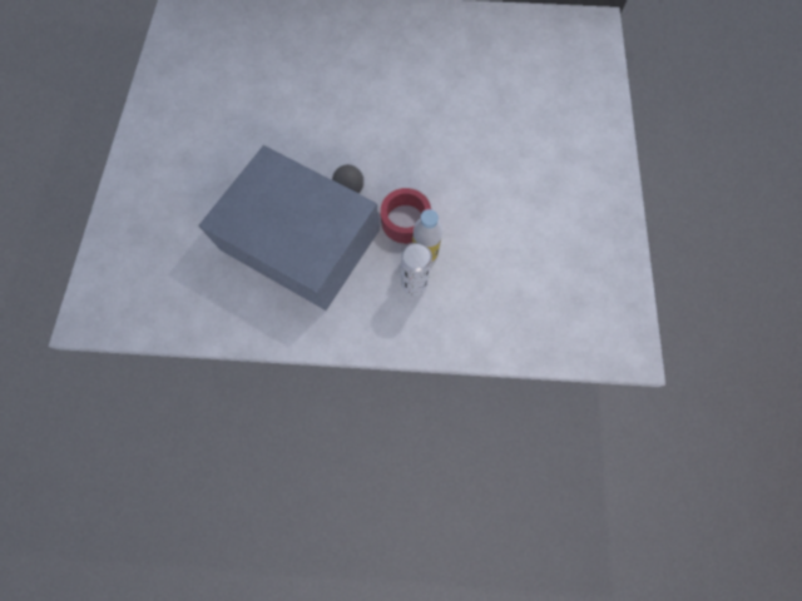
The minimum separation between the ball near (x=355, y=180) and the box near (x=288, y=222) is 1.7 centimetres.
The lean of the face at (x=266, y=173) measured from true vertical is 90°.
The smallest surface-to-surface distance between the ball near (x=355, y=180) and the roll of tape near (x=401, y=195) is 5.7 centimetres.
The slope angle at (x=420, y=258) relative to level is 1°.
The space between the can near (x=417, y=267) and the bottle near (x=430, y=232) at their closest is 1.5 centimetres.
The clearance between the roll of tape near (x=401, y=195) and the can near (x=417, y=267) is 6.2 centimetres.
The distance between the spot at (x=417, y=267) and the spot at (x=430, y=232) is 7.2 centimetres.
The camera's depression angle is 72°.
